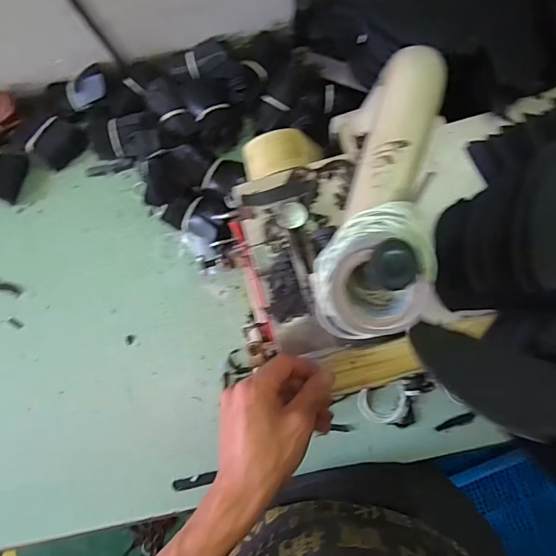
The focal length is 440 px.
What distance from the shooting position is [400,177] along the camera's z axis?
0.961 feet

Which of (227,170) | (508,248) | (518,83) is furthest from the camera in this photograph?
(227,170)

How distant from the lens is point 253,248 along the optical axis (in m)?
0.416

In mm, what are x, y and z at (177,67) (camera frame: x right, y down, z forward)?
(-121, -253, 544)

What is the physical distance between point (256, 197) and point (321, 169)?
66 millimetres

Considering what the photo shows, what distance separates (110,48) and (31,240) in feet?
0.827

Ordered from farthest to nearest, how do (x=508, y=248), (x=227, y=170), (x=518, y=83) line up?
(x=227, y=170)
(x=518, y=83)
(x=508, y=248)

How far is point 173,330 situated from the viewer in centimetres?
55.1

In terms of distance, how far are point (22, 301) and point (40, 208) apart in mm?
120

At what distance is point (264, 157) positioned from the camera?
0.427m

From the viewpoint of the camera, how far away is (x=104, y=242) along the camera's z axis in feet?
1.849

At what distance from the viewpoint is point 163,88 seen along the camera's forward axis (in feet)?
1.763

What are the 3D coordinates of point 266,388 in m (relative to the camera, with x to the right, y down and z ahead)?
(-0.009, 0.085, 0.337)

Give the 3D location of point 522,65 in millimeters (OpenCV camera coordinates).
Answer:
(212, -185, 396)

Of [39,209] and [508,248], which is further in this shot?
[39,209]

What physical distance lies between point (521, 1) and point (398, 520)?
0.499 metres

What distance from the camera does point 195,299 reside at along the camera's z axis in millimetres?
550

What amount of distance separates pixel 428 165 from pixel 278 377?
0.241 metres

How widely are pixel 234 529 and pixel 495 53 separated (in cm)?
43.7

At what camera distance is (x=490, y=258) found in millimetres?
347

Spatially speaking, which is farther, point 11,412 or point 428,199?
point 11,412

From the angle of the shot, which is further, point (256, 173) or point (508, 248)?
point (256, 173)

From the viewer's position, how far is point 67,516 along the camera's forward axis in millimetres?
565
